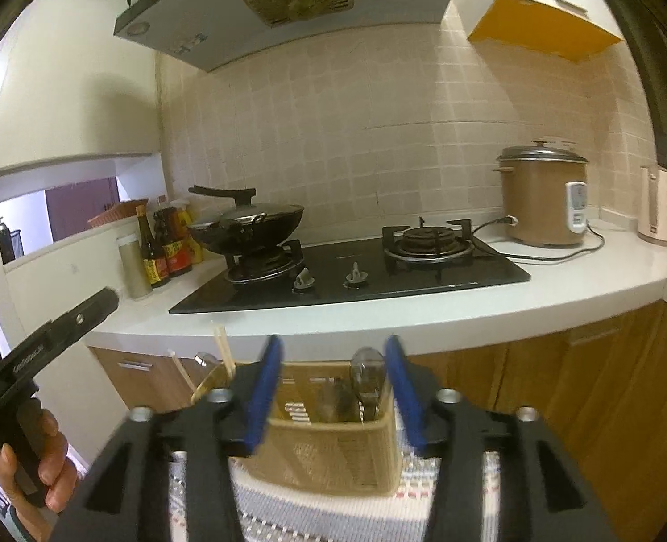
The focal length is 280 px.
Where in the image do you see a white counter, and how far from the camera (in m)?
[559, 295], 0.315 m

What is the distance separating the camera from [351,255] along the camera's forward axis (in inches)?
26.95

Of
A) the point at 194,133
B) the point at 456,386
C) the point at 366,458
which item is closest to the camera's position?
the point at 366,458

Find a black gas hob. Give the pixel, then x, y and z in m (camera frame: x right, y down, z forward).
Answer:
(350,277), at (0.029, 0.012, 0.490)

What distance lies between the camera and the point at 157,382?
50.6cm

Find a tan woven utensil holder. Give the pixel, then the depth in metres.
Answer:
[332, 447], 0.183 metres

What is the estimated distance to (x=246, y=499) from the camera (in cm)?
22.6

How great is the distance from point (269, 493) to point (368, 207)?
0.817m

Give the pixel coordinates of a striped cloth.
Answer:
(336, 518)

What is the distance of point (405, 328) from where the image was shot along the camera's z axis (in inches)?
13.62

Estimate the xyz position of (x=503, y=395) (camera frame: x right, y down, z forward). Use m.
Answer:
(0.305, 0.220, 0.386)

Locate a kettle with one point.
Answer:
[655, 206]

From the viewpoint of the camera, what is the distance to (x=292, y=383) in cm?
25.7

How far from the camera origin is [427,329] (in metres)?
0.341

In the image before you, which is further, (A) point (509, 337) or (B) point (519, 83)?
(B) point (519, 83)

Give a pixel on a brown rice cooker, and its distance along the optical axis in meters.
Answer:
(541, 197), 0.485 meters

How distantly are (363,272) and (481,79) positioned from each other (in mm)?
806

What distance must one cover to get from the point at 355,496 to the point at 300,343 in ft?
0.724

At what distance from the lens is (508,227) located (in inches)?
23.84

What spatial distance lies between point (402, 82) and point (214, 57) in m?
0.658

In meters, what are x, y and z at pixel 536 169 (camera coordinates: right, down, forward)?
(0.462, -0.235, 0.471)

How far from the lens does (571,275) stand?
0.360 metres
